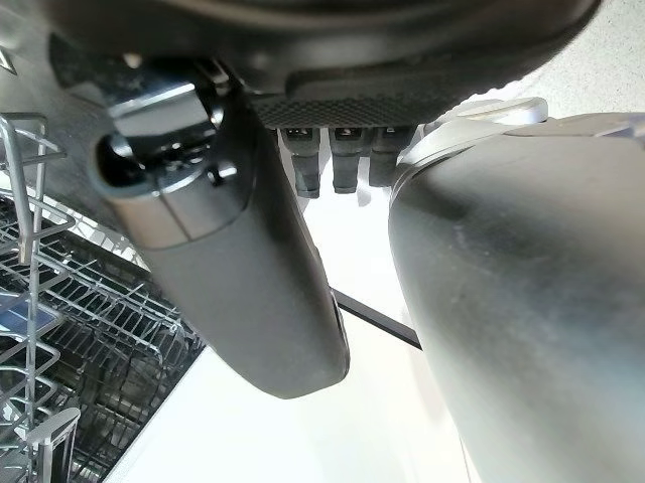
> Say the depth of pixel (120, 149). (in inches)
About 1.7 inches
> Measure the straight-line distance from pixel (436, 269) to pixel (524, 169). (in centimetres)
About 3.4 centimetres
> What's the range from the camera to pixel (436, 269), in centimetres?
About 7.9 centimetres
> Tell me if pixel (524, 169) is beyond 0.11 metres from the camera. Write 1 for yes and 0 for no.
0
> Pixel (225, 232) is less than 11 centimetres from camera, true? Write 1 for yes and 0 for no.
1
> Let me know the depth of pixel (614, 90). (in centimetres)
About 53.1 centimetres
